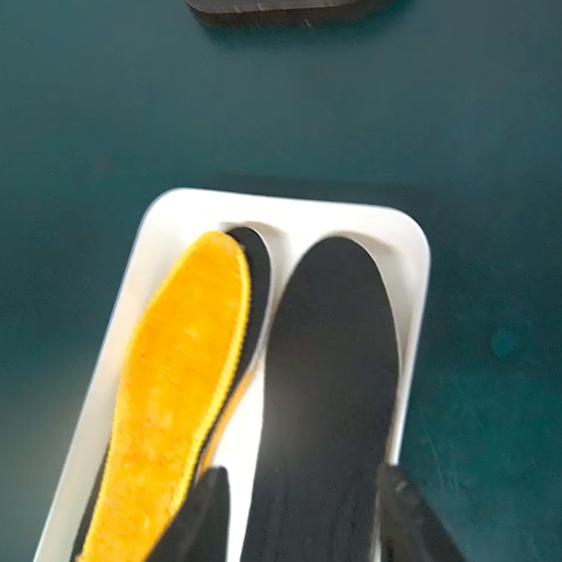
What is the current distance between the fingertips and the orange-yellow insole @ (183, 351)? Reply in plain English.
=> Measured at the fingertips, my distance to the orange-yellow insole @ (183, 351) is 17.0 cm.
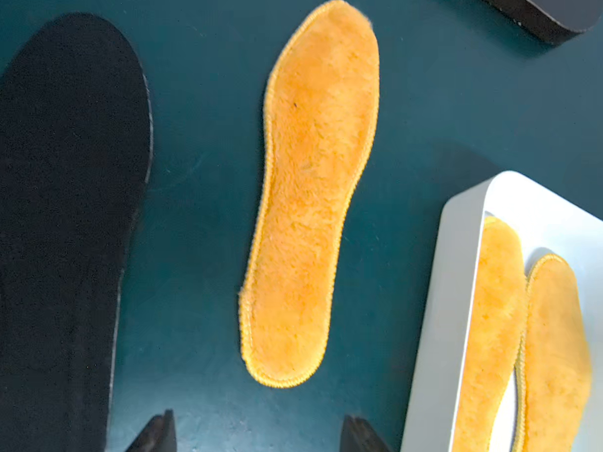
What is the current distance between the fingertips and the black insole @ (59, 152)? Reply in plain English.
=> Measured at the fingertips, my distance to the black insole @ (59, 152) is 15.3 cm.
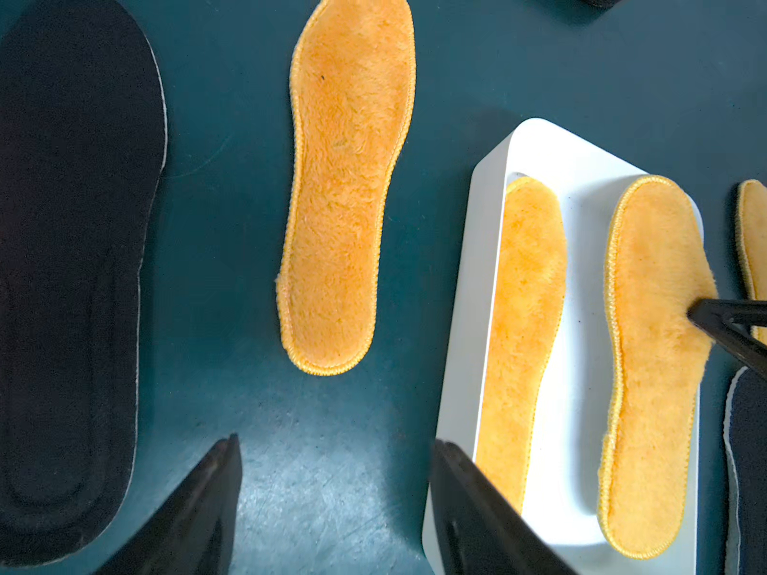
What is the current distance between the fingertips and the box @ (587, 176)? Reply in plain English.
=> Measured at the fingertips, my distance to the box @ (587, 176) is 25.1 cm.
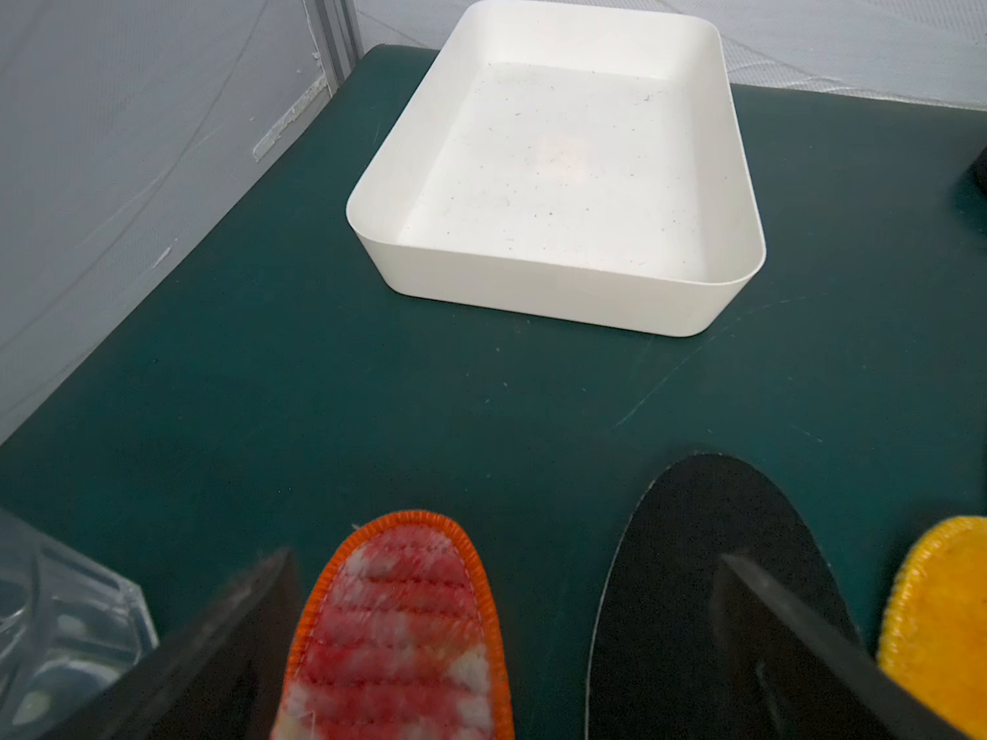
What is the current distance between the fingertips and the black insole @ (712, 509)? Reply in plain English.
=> Measured at the fingertips, my distance to the black insole @ (712, 509) is 9.4 cm.
